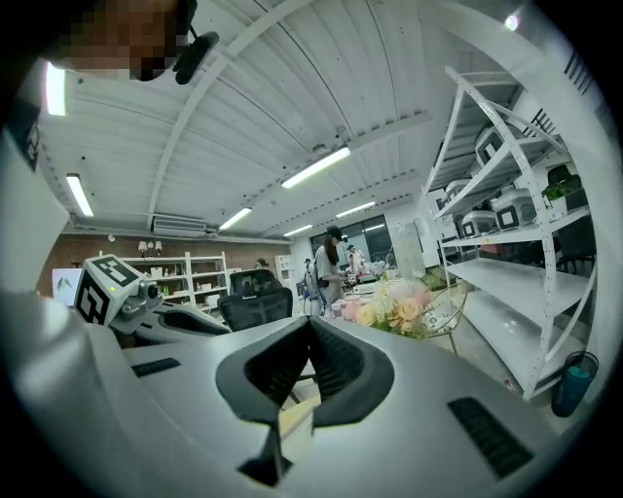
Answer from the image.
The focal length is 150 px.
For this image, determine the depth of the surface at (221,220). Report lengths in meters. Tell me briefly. Somewhere near 3.77 metres.
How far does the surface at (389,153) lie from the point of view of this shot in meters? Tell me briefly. Looks like 2.41 metres.
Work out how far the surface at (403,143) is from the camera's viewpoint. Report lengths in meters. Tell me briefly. Somewhere near 2.13 metres.
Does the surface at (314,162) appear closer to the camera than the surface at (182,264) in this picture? Yes.
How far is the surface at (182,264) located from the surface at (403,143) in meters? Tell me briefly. Close to 5.68 metres.
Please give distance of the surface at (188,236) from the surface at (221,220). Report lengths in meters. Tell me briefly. Best guess: 1.10 metres.
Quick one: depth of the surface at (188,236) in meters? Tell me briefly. Estimated at 3.48 metres.
